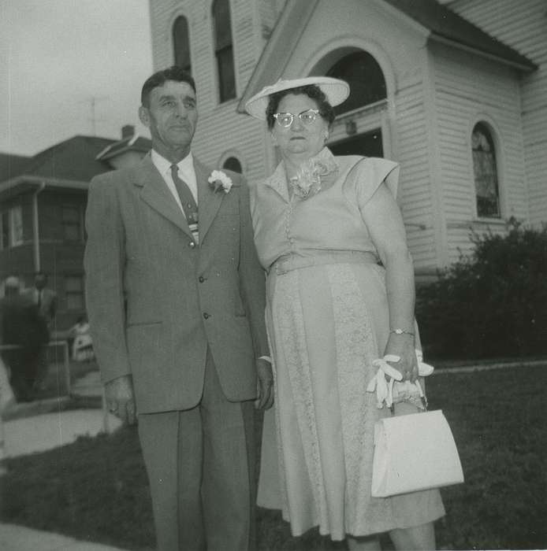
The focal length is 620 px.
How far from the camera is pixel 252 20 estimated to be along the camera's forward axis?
15.6ft

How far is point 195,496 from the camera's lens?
7.31 feet

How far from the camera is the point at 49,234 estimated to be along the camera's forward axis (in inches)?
159

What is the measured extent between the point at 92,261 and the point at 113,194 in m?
0.26

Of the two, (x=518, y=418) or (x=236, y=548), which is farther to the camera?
(x=518, y=418)

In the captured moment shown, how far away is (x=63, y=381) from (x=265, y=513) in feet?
5.49

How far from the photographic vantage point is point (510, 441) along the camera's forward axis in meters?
3.55

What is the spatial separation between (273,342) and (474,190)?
2.95 metres

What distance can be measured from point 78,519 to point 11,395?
99 cm

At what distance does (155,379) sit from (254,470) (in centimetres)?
53

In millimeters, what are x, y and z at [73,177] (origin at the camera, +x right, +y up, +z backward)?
(-1218, 598, -3770)

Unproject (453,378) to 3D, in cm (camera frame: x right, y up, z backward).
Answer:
(129, -74, -444)

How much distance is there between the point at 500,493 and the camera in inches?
120

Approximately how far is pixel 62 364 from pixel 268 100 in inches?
107

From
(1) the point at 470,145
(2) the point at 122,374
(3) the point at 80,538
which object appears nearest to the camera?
(2) the point at 122,374

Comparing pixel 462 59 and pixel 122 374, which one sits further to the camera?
pixel 462 59

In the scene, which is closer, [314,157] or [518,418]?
[314,157]

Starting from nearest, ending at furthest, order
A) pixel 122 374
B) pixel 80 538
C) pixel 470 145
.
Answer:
pixel 122 374
pixel 80 538
pixel 470 145

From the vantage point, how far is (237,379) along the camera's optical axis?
2.24 meters

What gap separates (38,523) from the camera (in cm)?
374

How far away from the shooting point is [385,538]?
3086mm

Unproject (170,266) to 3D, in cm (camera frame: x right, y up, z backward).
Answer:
(-37, 3, -220)

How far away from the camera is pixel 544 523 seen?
110 inches
